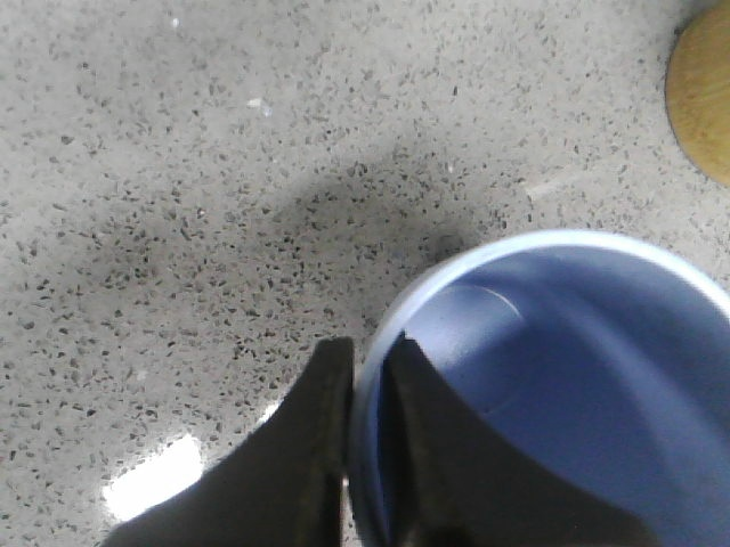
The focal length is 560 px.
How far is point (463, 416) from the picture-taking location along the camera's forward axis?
8.6 centimetres

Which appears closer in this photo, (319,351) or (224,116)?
(319,351)

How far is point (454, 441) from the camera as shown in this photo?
0.08 meters

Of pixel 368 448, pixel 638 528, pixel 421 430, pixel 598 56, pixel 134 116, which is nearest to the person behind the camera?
pixel 638 528

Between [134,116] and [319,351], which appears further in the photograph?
[134,116]

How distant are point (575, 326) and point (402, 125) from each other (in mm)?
91

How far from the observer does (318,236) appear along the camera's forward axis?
19.6 centimetres

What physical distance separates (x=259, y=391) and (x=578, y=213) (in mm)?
136

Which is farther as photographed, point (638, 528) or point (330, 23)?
point (330, 23)

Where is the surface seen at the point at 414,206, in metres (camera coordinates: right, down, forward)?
(0.018, -0.015, 0.203)

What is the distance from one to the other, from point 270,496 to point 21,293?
0.482 feet

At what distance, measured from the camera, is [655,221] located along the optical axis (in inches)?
8.82

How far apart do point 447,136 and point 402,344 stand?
0.372 ft

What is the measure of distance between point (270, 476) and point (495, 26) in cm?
19.0

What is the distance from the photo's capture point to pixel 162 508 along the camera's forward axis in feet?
0.21

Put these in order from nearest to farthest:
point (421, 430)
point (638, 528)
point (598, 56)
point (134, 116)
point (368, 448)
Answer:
point (638, 528) → point (421, 430) → point (368, 448) → point (134, 116) → point (598, 56)

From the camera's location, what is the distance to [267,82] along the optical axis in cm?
19.3

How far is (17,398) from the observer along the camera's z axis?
0.575ft

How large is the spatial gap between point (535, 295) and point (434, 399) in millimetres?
90

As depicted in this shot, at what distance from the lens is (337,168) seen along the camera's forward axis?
0.20 metres

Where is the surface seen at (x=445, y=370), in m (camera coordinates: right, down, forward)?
(0.027, 0.041, 0.188)

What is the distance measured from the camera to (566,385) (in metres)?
0.17

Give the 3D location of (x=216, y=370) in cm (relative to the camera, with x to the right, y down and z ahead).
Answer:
(-5.0, 4.1, 18.8)
